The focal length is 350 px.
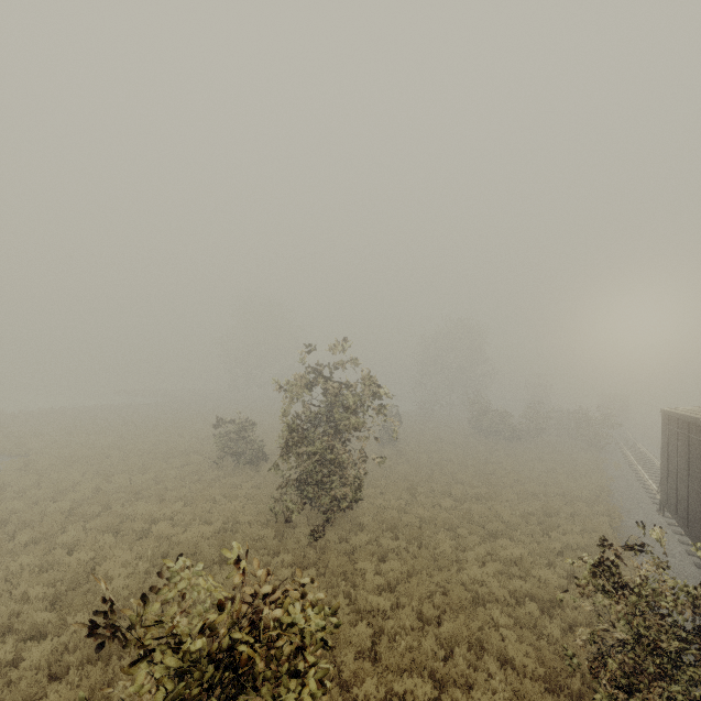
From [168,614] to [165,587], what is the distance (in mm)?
472

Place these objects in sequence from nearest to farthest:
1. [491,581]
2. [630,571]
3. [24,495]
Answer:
1. [491,581]
2. [630,571]
3. [24,495]

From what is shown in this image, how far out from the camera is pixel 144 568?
9760mm

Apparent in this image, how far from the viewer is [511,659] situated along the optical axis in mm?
7659

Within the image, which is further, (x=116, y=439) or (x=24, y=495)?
(x=116, y=439)

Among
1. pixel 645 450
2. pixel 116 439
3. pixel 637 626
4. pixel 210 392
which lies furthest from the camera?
pixel 210 392

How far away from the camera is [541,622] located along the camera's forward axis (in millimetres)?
8727

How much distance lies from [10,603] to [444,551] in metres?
11.5

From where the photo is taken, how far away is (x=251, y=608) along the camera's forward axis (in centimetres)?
438

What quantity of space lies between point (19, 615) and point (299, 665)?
27.1 ft

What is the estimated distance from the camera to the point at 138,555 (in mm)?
10368

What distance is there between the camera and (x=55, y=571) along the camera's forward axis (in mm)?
8906

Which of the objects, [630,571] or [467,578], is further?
[630,571]

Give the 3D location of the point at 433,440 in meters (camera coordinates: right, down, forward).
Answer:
(7.33, 8.09, 31.25)

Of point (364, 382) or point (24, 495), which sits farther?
point (24, 495)

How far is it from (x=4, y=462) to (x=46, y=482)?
4.16 metres

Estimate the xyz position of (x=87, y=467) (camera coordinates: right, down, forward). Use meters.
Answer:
(-13.36, 5.97, 17.87)

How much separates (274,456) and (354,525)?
33.9 feet

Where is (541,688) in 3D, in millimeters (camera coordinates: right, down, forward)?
(3584, 6338, 6589)

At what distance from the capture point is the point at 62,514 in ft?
40.3
